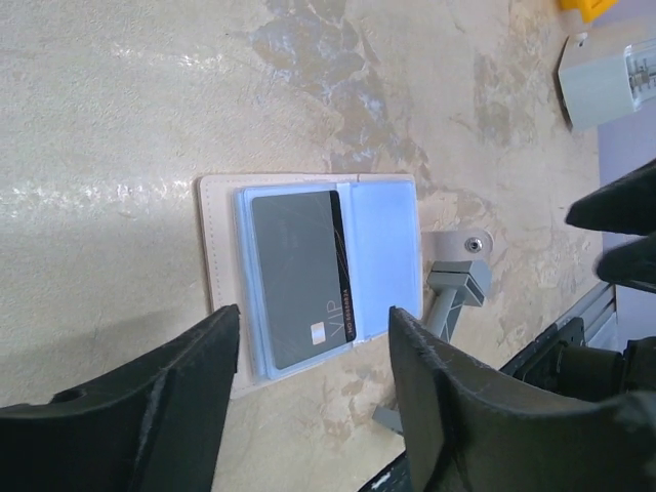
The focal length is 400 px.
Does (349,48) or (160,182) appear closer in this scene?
(160,182)

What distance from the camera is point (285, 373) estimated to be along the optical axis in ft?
0.650

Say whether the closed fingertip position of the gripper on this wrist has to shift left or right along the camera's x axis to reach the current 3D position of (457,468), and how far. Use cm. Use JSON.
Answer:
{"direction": "right", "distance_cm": 2.9}

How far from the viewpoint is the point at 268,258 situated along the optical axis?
0.630 feet

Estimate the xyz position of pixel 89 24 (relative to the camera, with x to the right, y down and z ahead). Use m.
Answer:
(-0.092, -0.085, 0.149)

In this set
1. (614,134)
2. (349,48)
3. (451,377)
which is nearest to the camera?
(451,377)

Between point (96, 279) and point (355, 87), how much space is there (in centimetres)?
17.9

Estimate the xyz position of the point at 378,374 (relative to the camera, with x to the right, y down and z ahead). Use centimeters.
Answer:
(2.9, 8.2, 26.2)

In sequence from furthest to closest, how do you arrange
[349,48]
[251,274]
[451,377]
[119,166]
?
[349,48] → [251,274] → [119,166] → [451,377]

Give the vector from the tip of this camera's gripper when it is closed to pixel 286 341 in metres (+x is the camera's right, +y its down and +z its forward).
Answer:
(-0.016, 0.022, 0.051)

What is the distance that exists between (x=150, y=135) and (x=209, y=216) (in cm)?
4.1

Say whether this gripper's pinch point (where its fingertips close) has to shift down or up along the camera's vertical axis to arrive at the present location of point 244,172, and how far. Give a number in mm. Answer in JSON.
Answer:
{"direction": "up", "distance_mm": 62}

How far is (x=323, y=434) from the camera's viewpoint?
0.753 ft

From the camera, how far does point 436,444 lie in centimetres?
8.1

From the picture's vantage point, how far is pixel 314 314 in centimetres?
21.1

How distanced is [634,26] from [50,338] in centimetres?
62.6

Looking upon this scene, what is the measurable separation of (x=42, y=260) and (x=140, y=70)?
0.084 m

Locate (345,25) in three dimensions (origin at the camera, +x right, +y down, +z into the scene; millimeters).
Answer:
(7, -136, 241)

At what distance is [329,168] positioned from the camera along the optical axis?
23.2 centimetres

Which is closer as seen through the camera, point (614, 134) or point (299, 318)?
point (299, 318)

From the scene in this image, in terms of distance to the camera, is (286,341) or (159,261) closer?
(159,261)

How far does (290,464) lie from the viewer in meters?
0.214

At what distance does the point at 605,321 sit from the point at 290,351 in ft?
2.043

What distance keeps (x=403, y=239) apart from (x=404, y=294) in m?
0.037

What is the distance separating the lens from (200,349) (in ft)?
0.329

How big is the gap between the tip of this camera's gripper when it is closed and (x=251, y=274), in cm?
5.1

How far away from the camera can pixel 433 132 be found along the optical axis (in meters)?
0.304
